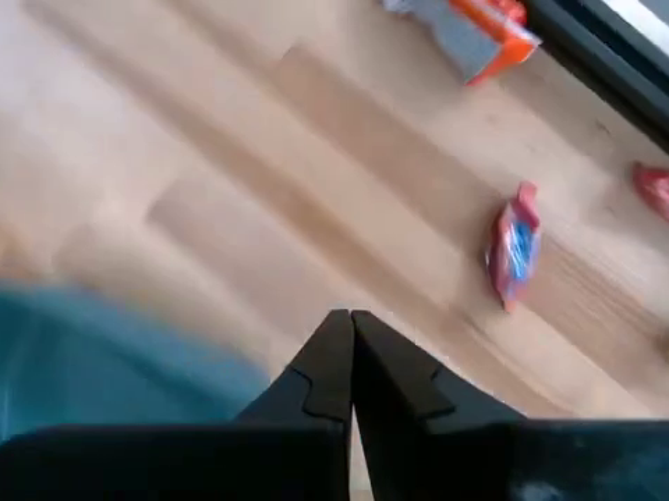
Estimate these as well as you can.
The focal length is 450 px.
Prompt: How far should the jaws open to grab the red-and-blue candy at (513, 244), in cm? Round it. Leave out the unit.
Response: 2

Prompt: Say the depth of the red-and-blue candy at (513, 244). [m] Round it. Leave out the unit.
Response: 0.21

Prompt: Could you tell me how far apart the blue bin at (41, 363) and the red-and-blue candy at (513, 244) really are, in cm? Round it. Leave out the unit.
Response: 24

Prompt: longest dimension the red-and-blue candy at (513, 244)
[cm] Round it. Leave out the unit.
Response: 6

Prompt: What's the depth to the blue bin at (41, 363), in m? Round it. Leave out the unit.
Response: 0.22

